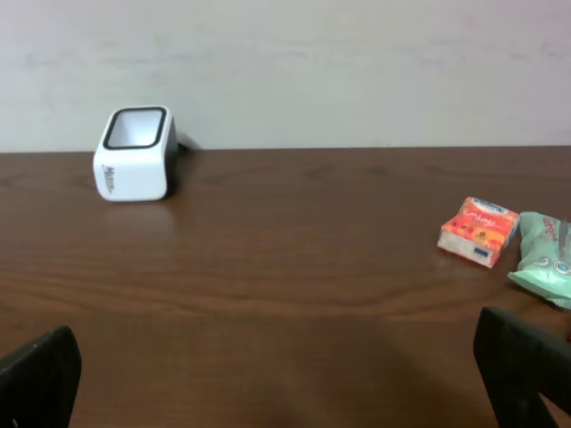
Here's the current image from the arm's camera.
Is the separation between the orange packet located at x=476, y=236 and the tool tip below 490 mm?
Yes.
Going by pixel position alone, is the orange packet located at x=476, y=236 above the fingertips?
Yes.
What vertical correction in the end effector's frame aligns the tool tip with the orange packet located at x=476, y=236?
Down: 105 mm.
